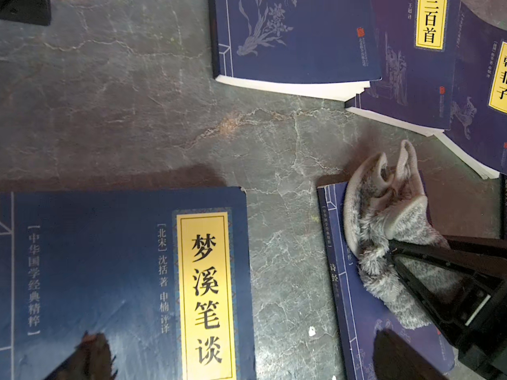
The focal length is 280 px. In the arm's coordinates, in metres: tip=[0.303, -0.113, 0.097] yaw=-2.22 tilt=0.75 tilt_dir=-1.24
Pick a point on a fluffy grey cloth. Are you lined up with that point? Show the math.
Fluffy grey cloth: at (383, 218)
Going straight down, the gripper lands at: (186, 298)
Error right in the picture ≈ 0.150 m
Error up in the picture ≈ 0.044 m
Picture right, in the arm's axes = (cos(yaw), sin(yaw)) = (cos(-2.22), sin(-2.22)) = (-0.605, -0.797)
Picture up, in the arm's axes = (-sin(yaw), cos(yaw)) = (0.797, -0.605)
Move = error right × picture right + error up × picture up = 0.150 × (-0.605, -0.797) + 0.044 × (0.797, -0.605) = (-0.056, -0.146) m
Goal = tip + move = (0.303, -0.113) + (-0.056, -0.146) = (0.247, -0.259) m
Length of the move = √((-0.056)² + (-0.146)²) = 0.156 m
Lined up (within 0.02 m)? 0.156 ≥ 0.02, so no
